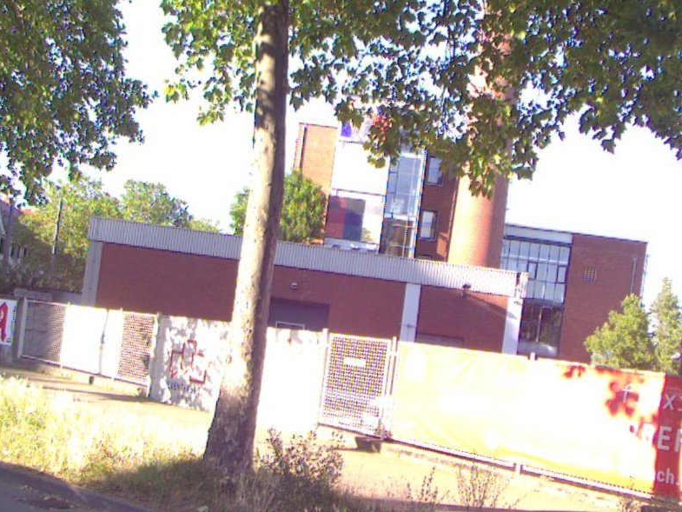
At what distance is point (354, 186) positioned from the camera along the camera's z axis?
2178 inches

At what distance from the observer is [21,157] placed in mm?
20893

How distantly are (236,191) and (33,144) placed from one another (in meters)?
35.9

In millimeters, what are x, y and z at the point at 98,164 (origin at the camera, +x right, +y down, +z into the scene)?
(-5196, -1860, 18372)

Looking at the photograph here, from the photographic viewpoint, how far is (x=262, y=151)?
821 centimetres

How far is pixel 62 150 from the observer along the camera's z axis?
69.1 feet

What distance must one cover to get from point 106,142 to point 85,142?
1.76 metres

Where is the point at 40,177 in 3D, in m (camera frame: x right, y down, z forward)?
(-6.75, -1.68, 19.19)

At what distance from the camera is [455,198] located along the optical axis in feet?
187

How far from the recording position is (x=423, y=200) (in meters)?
64.1

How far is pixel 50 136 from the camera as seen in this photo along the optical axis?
18681 millimetres

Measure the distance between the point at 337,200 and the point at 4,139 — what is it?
117ft

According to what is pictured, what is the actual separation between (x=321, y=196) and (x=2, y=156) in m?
34.6

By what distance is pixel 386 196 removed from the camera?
2180 inches

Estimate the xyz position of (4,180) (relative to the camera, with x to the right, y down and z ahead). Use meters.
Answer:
(-7.79, -1.68, 19.79)

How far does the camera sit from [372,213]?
181 ft
